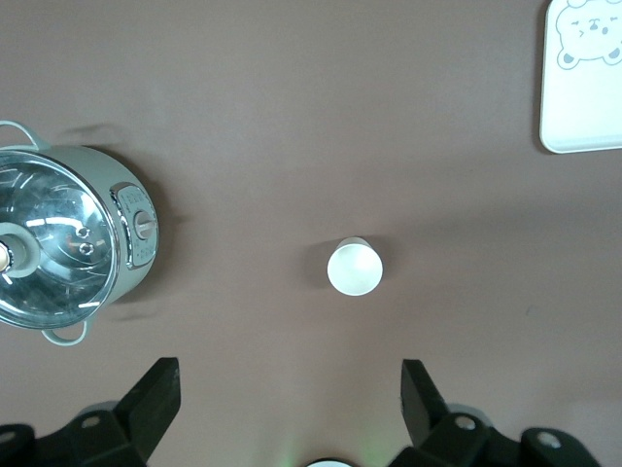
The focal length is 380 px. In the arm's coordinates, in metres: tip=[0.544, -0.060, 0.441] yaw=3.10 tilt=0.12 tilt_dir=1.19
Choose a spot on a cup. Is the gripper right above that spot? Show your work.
Cup: pixel (355, 267)
Where the gripper would land: (318, 221)
Gap right in the picture ≈ 0.052 m
Gap up in the picture ≈ -0.050 m
Picture right, in the arm's axes = (cos(yaw), sin(yaw)) = (cos(3.10), sin(3.10)) = (-0.999, 0.042)
Picture up, in the arm's axes = (-sin(yaw), cos(yaw)) = (-0.042, -0.999)
Move = gap right × picture right + gap up × picture up = 0.052 × (-0.999, 0.042) + (-0.050) × (-0.042, -0.999) = (-0.050, 0.052) m
New position = tip + move = (0.544, -0.060) + (-0.050, 0.052) = (0.494, -0.008) m
Length of the move = √((-0.050)² + 0.052²) = 0.072 m
Lined up (within 0.02 m)? 0.072 ≥ 0.02, so no
